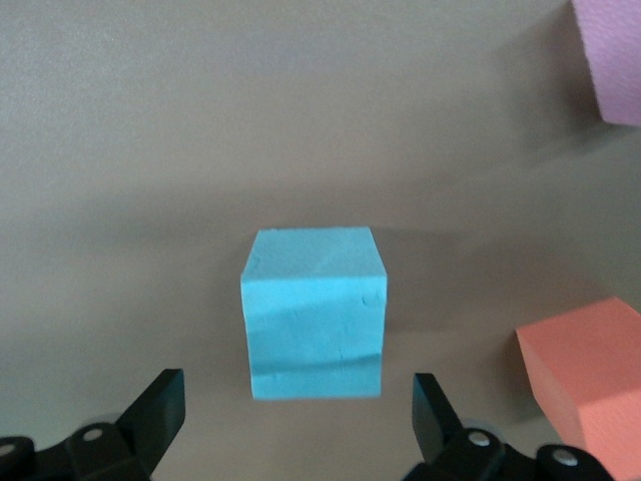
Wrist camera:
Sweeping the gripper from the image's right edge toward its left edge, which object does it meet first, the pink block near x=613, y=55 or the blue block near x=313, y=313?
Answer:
the pink block
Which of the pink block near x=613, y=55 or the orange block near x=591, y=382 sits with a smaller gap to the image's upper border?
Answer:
the pink block
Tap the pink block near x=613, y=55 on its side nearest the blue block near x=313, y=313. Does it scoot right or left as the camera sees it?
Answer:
right
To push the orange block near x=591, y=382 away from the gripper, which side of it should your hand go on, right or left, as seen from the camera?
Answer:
left
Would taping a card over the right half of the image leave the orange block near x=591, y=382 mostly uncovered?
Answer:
no
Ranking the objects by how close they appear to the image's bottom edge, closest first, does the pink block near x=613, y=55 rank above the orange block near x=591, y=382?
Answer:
no
